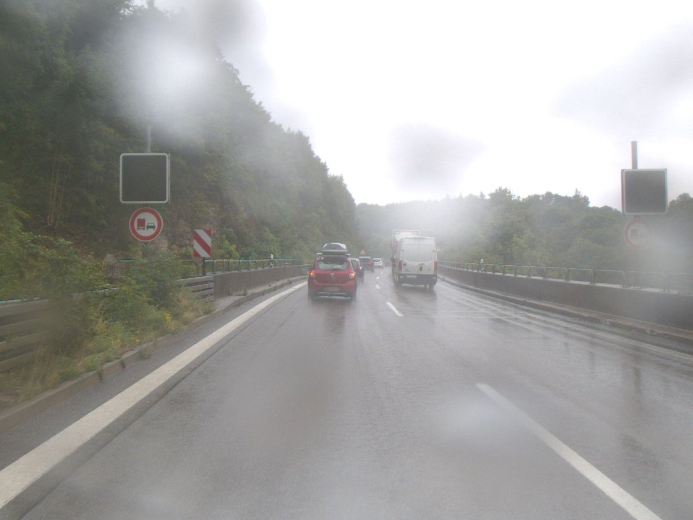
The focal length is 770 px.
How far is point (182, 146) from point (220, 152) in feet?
2.87

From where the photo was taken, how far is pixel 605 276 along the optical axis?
19.6 m

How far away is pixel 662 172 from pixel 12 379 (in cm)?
1815

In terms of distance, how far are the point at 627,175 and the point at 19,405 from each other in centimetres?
1593

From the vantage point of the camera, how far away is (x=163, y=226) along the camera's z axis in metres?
17.8

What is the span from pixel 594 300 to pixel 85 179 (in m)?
12.7

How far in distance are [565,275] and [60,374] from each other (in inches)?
574

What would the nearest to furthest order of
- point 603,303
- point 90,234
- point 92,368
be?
1. point 92,368
2. point 90,234
3. point 603,303

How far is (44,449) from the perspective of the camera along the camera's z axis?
6062mm

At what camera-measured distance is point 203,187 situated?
17.8 metres

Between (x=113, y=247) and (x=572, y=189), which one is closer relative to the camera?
(x=113, y=247)

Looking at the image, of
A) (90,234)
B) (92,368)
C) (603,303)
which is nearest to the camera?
(92,368)

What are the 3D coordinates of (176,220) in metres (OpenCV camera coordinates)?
(-3.90, -0.85, 17.77)

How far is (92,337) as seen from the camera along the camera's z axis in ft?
34.0

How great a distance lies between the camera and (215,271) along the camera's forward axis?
1785 centimetres

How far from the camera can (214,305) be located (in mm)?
18058

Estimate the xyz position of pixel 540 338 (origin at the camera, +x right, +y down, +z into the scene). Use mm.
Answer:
(4984, 1936, 19908)

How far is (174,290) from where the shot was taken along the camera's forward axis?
58.2 ft

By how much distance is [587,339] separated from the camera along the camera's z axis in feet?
64.2

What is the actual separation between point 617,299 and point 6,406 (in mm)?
15766

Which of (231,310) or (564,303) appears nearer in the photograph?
(231,310)

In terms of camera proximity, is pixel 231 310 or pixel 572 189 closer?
pixel 231 310

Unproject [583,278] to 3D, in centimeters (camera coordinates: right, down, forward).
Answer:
(606, 46, 1976)
